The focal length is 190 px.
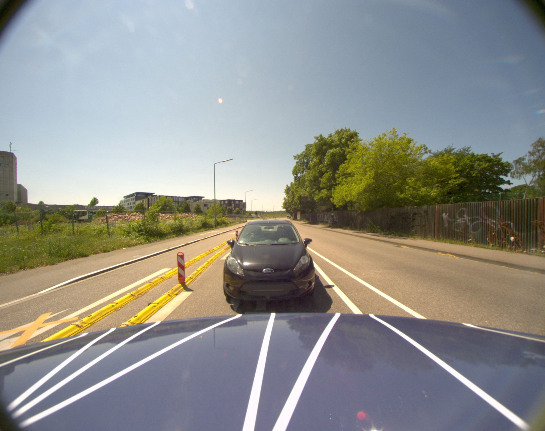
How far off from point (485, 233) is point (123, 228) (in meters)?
20.1

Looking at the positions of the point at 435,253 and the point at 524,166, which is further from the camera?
the point at 524,166

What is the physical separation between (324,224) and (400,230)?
14.5 metres

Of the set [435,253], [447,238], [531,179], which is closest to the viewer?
[435,253]

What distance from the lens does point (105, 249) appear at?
27.9ft

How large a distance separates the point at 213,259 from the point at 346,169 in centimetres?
1700

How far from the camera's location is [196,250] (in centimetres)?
1019

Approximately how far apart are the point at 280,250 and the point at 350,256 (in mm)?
5135

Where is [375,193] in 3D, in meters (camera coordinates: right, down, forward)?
(8.07, -1.91, 15.22)

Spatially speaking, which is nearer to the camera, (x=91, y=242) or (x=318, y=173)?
(x=91, y=242)

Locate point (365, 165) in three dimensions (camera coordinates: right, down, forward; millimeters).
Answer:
(6988, -3952, 14543)

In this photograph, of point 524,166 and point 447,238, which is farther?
point 524,166

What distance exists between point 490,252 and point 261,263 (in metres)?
10.3

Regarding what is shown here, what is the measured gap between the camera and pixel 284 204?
67.3 meters

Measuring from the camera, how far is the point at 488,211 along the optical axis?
27.7 ft

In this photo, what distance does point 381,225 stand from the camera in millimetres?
15715

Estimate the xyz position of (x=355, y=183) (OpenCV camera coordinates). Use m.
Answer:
(6.48, -2.71, 15.14)

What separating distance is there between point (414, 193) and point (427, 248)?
4481 mm

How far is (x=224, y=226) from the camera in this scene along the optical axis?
91.9 feet

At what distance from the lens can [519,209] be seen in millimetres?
7446

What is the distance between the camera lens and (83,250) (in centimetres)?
900

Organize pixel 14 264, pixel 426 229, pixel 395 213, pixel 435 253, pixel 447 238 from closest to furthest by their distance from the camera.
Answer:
pixel 14 264 < pixel 435 253 < pixel 447 238 < pixel 426 229 < pixel 395 213

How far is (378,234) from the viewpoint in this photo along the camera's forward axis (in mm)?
15411
